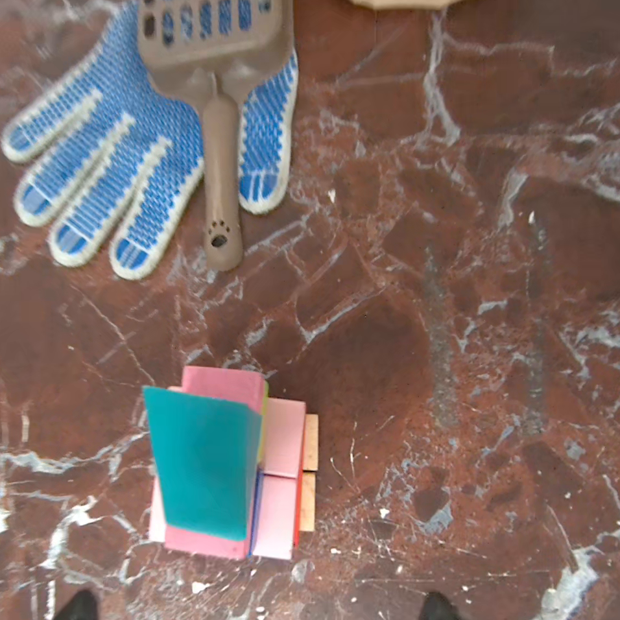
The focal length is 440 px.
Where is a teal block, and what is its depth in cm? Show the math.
Pixel: (202, 432)
Endpoints: (155, 460), (255, 470)
Apparent size = √((255 − 155)² + (470 − 460)²) = 100 px
True size ≈ 3.0 cm
Depth = focal length × true size ÷ apparent size = 440 × 3.0 ÷ 100 = 13.2 cm
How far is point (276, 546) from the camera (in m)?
0.176
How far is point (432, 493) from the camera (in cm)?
21.3
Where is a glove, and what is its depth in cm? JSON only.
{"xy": [120, 170], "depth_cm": 25.6}
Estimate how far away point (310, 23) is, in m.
0.260
